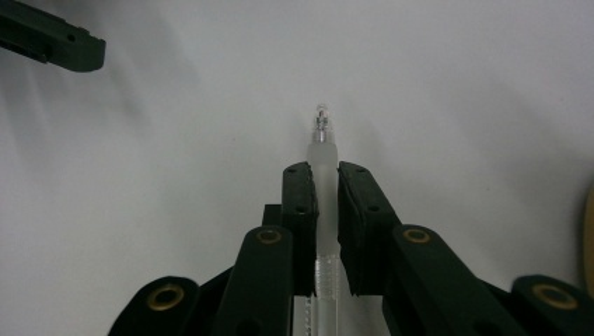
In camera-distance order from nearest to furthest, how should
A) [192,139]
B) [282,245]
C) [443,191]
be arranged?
[282,245]
[443,191]
[192,139]

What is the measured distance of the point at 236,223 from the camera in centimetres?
13.6

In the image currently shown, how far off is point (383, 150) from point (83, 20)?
7.98 inches

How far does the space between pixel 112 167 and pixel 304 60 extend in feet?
0.370

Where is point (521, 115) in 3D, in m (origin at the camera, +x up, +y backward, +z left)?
(0.023, -0.132, -0.098)

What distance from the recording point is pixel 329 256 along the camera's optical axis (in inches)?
3.67

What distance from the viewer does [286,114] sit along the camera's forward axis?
0.150 m

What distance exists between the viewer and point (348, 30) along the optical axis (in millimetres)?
159

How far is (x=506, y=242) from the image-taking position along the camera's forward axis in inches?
4.64

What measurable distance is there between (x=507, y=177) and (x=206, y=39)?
0.541 feet

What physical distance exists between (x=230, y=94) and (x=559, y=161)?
150 mm

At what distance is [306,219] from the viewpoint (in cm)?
7.5

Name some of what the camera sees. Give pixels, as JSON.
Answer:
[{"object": "clear pen", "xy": [322, 150]}]

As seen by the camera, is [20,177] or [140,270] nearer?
[140,270]

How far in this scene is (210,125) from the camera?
0.505ft

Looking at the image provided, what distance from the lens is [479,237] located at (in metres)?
0.120

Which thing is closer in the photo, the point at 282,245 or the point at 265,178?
the point at 282,245

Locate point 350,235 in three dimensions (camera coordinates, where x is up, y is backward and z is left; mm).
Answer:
(-18, -82, -15)
